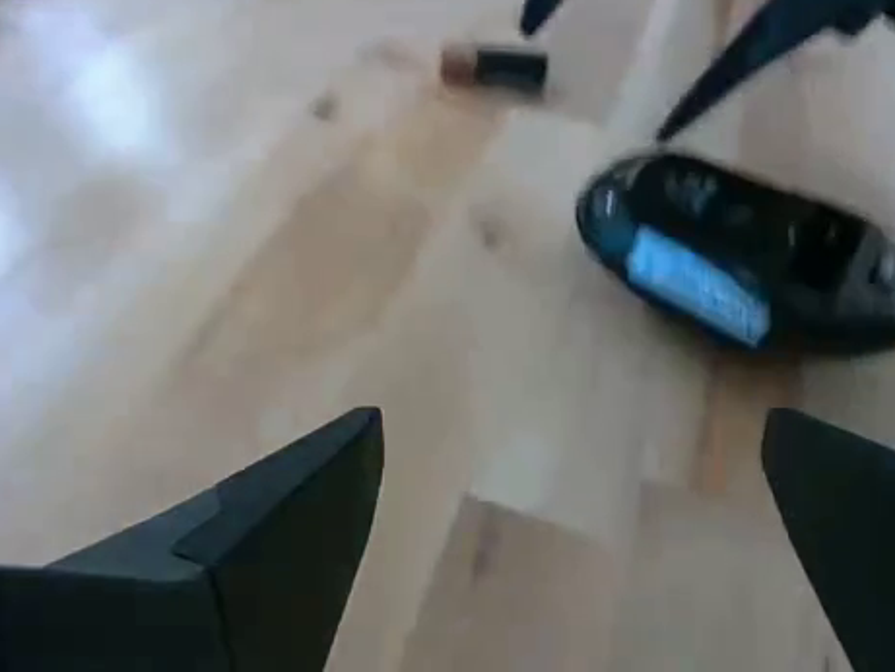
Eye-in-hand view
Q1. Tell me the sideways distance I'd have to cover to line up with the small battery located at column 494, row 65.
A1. Left by 2cm.

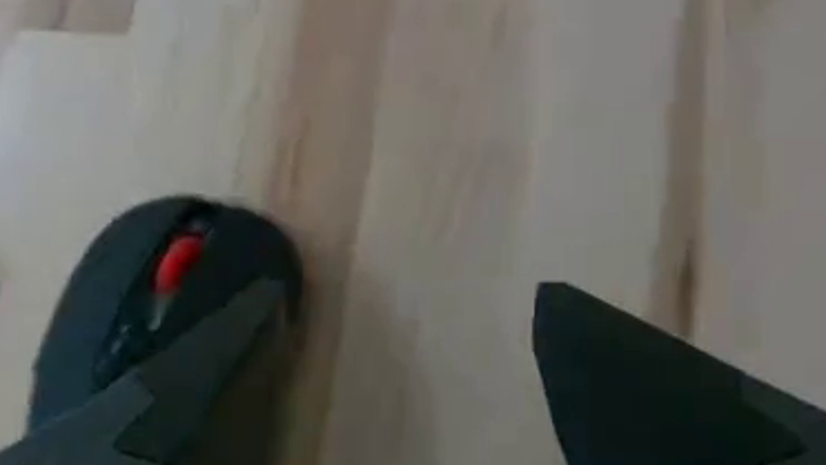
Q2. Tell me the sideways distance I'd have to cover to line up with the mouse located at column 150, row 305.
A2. Left by 6cm.

